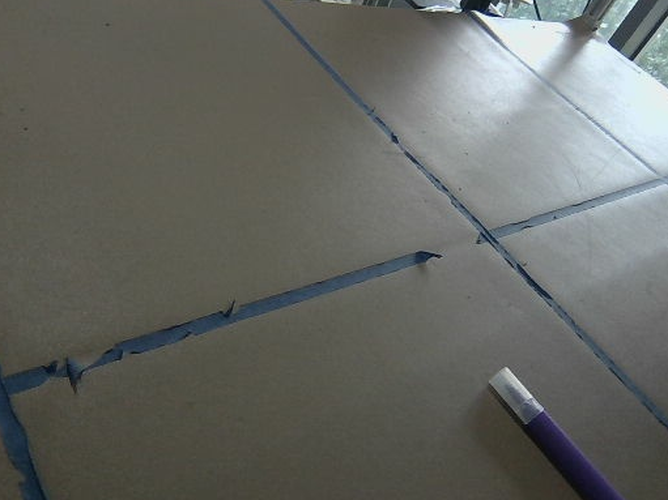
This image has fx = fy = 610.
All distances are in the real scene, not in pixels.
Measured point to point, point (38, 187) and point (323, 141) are 0.25 meters apart.
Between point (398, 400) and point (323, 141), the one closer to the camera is point (398, 400).
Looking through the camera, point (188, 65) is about 0.54 meters away.
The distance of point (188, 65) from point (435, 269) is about 0.28 meters.
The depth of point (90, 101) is 0.45 meters.
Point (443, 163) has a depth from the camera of 0.60 meters.
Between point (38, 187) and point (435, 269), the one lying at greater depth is point (435, 269).
